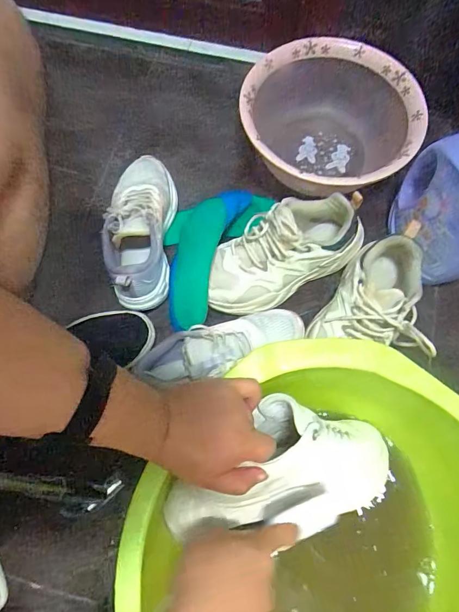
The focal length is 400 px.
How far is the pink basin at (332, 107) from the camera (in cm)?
68.8
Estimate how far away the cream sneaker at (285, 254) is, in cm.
59.2
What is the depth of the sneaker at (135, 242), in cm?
61.0
